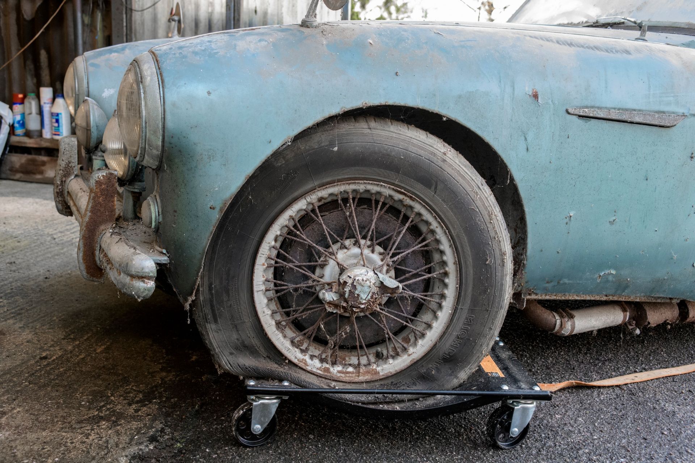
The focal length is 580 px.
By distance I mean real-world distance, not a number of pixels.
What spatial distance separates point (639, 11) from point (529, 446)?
6.31 feet

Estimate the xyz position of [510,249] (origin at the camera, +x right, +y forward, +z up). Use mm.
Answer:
(498, 1761, -55)

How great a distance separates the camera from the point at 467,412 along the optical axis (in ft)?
6.48

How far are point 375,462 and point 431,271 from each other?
590mm

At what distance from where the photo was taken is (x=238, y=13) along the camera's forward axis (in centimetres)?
570

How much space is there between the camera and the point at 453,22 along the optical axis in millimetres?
2031

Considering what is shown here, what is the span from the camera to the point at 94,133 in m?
2.35

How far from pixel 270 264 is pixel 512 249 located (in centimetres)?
78

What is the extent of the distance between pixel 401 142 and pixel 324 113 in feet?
0.82

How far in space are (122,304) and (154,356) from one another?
60 cm

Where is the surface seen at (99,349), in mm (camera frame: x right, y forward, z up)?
(-960, 2236, -456)

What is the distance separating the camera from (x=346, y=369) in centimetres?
174

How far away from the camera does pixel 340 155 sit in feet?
5.32

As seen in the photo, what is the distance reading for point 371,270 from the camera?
165 centimetres

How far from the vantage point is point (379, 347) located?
182 cm

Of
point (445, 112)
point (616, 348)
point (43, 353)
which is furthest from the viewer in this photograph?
point (616, 348)

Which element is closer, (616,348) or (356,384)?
(356,384)

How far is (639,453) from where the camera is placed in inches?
70.7

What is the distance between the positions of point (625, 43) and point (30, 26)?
18.2ft

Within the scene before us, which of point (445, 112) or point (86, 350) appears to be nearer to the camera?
point (445, 112)

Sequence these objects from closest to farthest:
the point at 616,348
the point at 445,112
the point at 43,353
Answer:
the point at 445,112 < the point at 43,353 < the point at 616,348

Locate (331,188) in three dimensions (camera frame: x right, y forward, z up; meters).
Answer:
(-0.05, 1.65, 0.12)

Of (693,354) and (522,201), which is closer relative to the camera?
(522,201)
